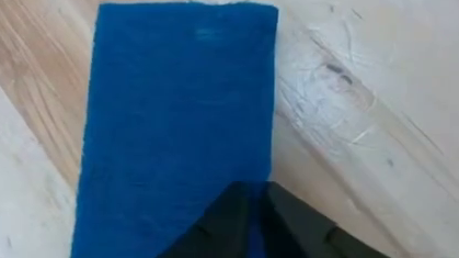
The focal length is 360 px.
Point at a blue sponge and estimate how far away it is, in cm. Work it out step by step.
Location: (179, 127)
Opposite edges: (85, 130), (269, 140)
Apparent span = √((269 - 85)² + (140 - 130)²) = 184 px
Real span ≈ 5.8 cm
Depth = focal length · real span / apparent span = 360 · 5.8 / 184 = 11.3 cm
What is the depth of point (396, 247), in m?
0.11
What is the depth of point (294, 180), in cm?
12.0
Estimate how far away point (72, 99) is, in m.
0.14
